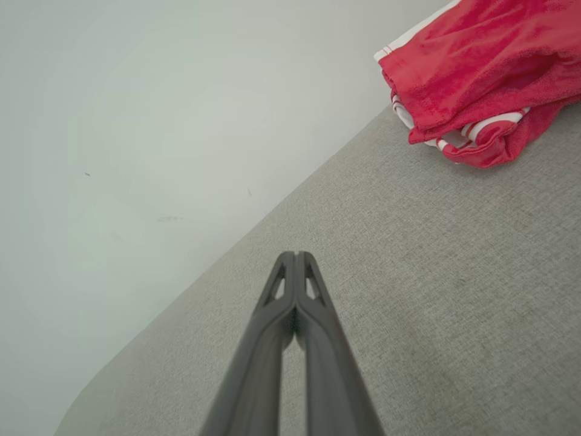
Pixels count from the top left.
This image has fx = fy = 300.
<question>From the camera, how far is the point at (454, 79) in cm?</question>
<answer>19.8 centimetres.</answer>
<question>Is the gap between the camera and the point at (483, 363) smaller than 6.4 centimetres?</question>
<answer>No.</answer>
<question>Measure the point at (348, 41) to the point at (362, 324), straight line. Give it in cm.</question>
<answer>46.5 centimetres.</answer>
<question>Tell which is farther away: the point at (546, 270) or the point at (348, 41).</question>
<answer>The point at (348, 41).</answer>
<question>What's the camera depth reading for the point at (362, 324) in cm?</question>
<answer>18.9 centimetres.</answer>
<question>When you look at this picture and think about how far things are from the camera, which would you say is nearer, the point at (459, 305) or the point at (472, 91)?</question>
<answer>The point at (459, 305).</answer>
<question>Give the 3D distance separating the point at (454, 79) and the point at (459, 305). Give it in cm.</question>
<answer>14.9 centimetres.</answer>
